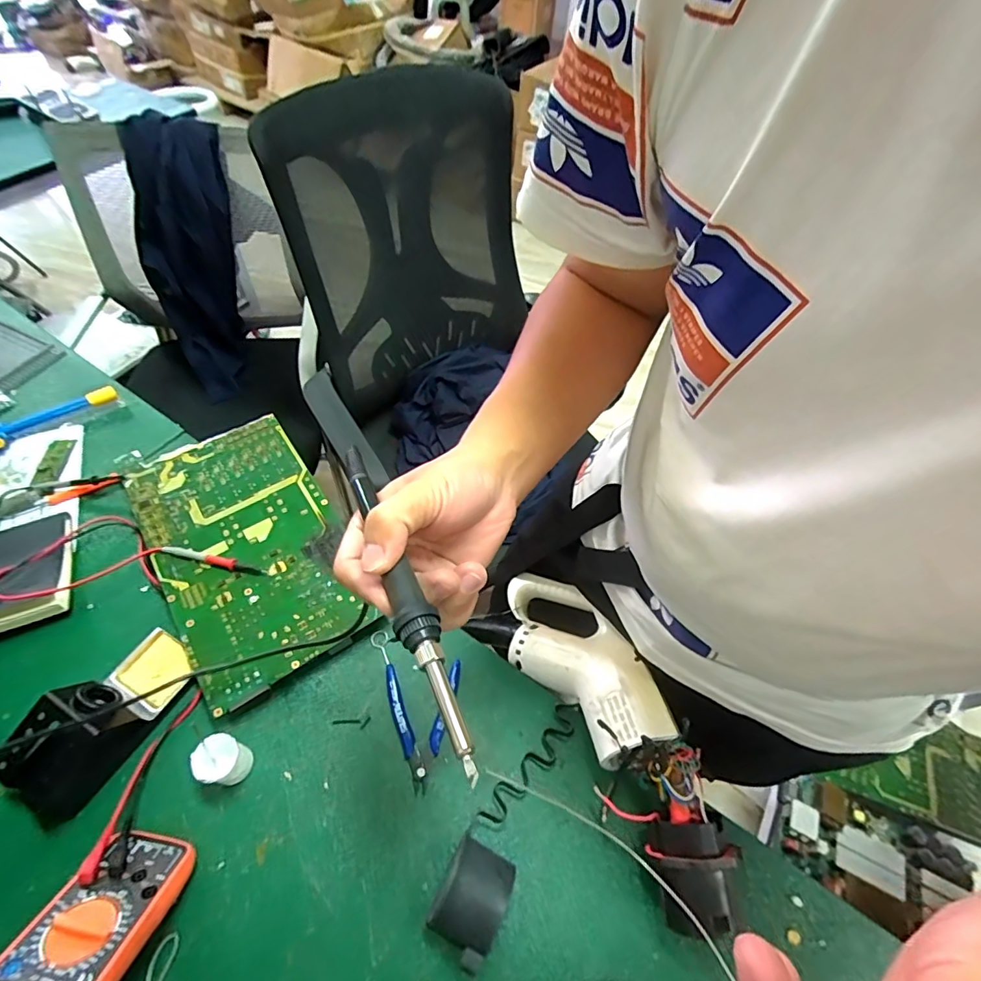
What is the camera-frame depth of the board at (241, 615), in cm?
59.4
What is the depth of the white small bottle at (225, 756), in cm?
45.9
